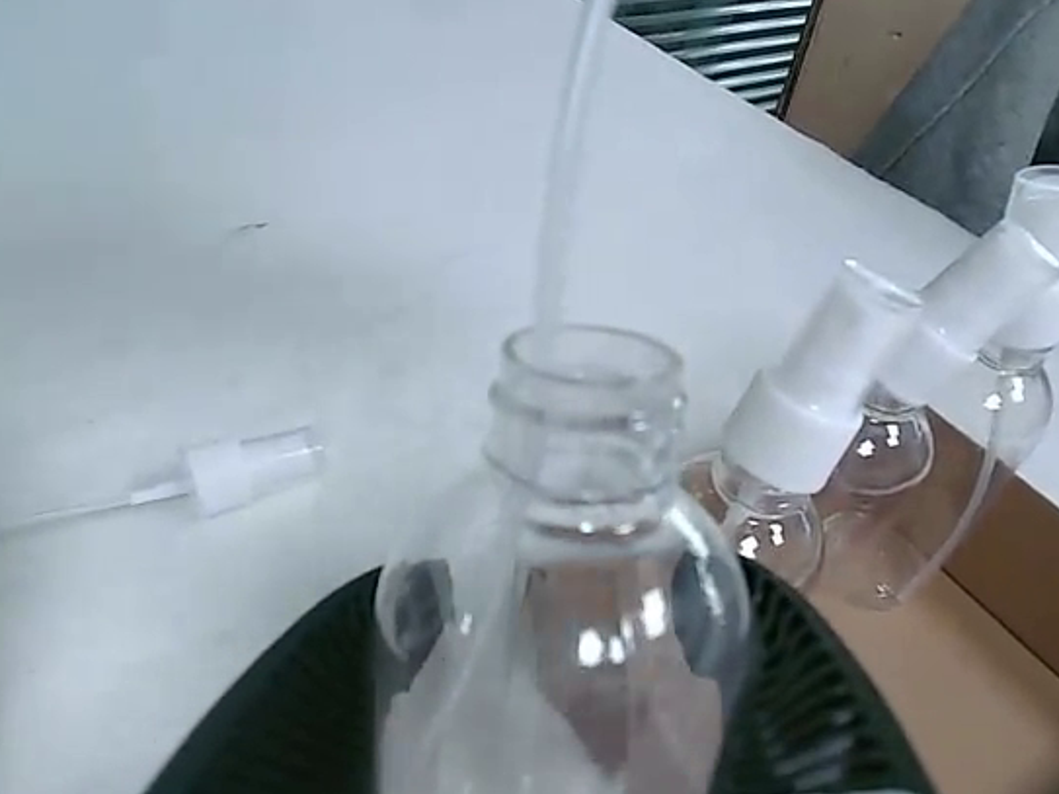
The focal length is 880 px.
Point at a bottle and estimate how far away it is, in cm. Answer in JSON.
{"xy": [562, 615], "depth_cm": 10.5}
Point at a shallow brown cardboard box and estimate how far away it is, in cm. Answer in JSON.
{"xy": [1030, 674], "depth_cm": 28.4}
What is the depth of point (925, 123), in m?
0.50
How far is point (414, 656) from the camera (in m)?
0.11
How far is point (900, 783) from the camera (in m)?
0.08
